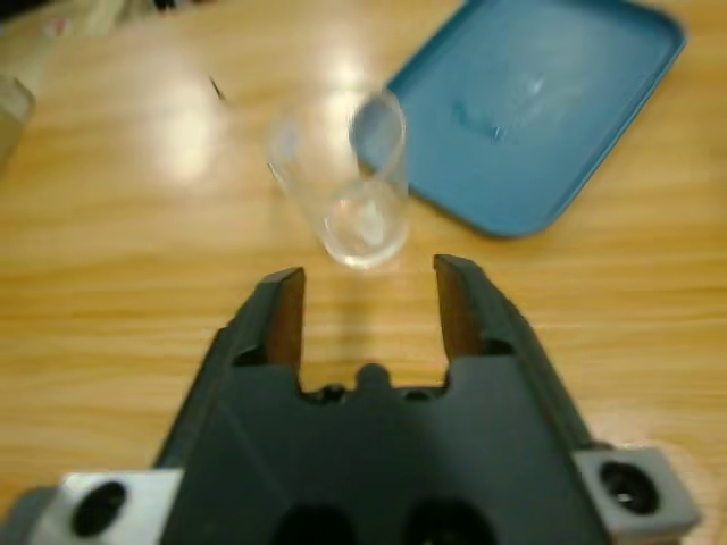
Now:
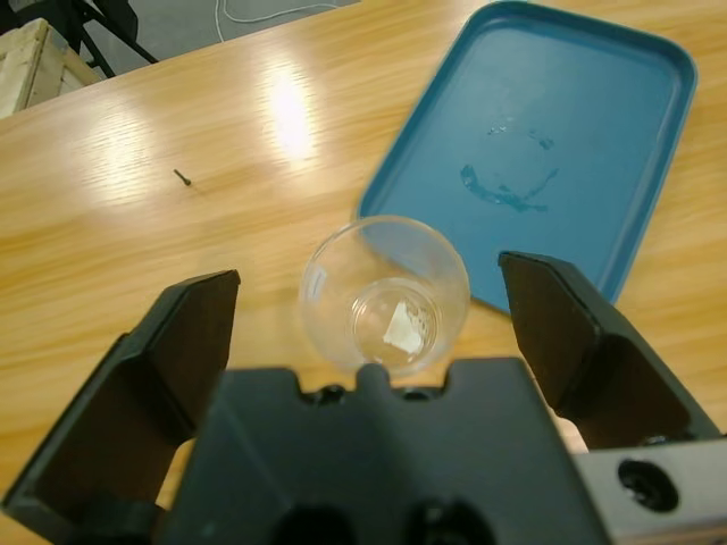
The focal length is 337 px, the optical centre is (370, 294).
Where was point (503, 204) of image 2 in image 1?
[483, 135]
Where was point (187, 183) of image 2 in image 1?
[221, 96]
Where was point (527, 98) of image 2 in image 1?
[526, 50]
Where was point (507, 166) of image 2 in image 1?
[494, 104]
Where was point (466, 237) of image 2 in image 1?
[444, 159]
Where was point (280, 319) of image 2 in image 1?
[272, 209]
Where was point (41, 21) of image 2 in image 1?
out of view
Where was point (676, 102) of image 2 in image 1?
[663, 64]
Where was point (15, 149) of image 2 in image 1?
[90, 62]
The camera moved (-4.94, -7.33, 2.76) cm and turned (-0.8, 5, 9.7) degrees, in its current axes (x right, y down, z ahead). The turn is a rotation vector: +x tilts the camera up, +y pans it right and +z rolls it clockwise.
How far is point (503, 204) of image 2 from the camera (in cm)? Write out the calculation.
In image 1: (483, 135)
Lens distortion: small
Without the rotation = (483, 135) rotated by (0.8, -5, -9.7) degrees = (424, 119)
Parallax in y = 119 - 204 = -85 px
Pixels from centre = 119 - 294 = -175 px
Depth = (focal length * move down - pixels from centre * move ahead) / parallax = (337 * (-7.33) - (-175) * 2.76) / (-85) = (-2470.21 - (-483)) / (-85) = -1987.21 / (-85) = 23.4 cm
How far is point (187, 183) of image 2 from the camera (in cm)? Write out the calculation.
In image 1: (221, 96)
Lens distortion: small
Without the rotation = (221, 96) rotated by (0.8, -5, -9.7) degrees = (149, 112)
Parallax in y = 112 - 183 = -71 px
Pixels from centre = 112 - 294 = -182 px
Depth = (focal length * move down - pixels from centre * move ahead) / parallax = (337 * (-7.33) - (-182) * 2.76) / (-71) = (-2470.21 - (-502.32)) / (-71) = -1967.89 / (-71) = 27.7 cm
